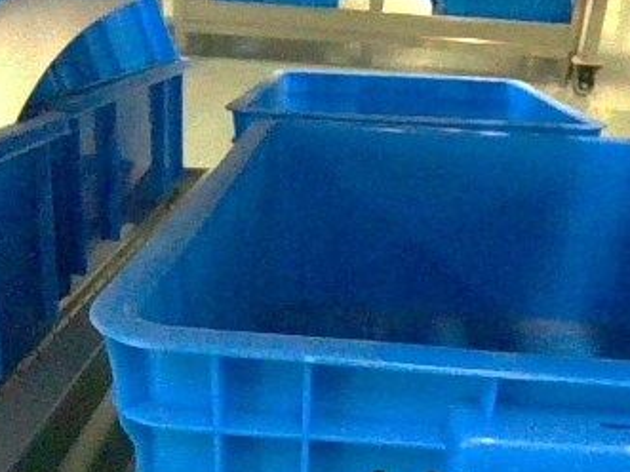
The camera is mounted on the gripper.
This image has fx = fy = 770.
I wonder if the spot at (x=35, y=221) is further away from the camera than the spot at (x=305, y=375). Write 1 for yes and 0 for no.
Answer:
1
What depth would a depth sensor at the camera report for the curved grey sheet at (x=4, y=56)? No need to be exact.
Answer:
56 centimeters.
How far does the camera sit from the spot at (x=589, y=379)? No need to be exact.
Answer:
It's 20 centimeters away.
